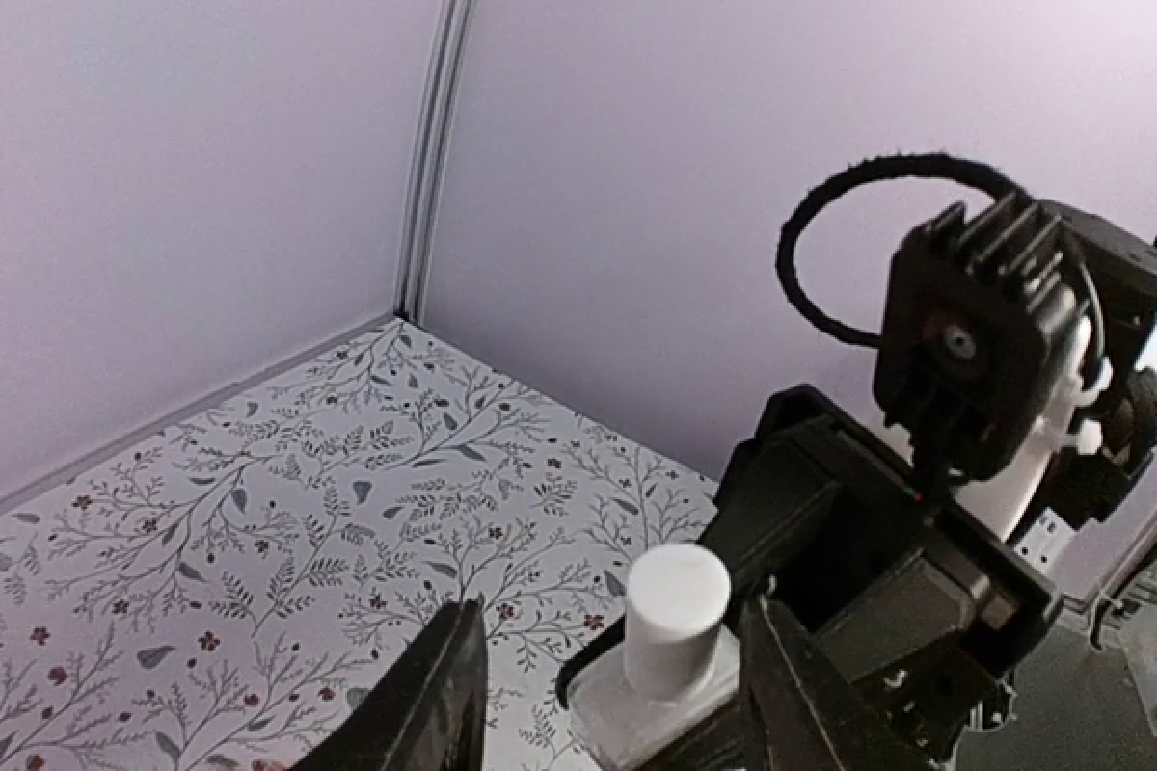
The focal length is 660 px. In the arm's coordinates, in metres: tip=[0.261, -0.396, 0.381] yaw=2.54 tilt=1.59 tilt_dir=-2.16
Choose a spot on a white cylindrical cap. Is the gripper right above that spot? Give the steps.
White cylindrical cap: pixel (679, 586)
Spot straight below the gripper: (613, 632)
Gap right in the picture ≈ 0.007 m
Gap up in the picture ≈ 0.002 m
Picture right, in the arm's axes = (cos(yaw), sin(yaw)) = (cos(2.54), sin(2.54)) = (-0.824, 0.566)
Picture up, in the arm's axes = (-sin(yaw), cos(yaw)) = (-0.566, -0.824)
Move = gap right × picture right + gap up × picture up = 0.007 × (-0.824, 0.566) + 0.002 × (-0.566, -0.824) = (-0.007, 0.002) m
New position = tip + move = (0.261, -0.396) + (-0.007, 0.002) = (0.254, -0.394) m
Distance to move = √((-0.007)² + 0.002²) = 0.007 m
Lined up (within 0.02 m)? 0.007 < 0.02, so yes
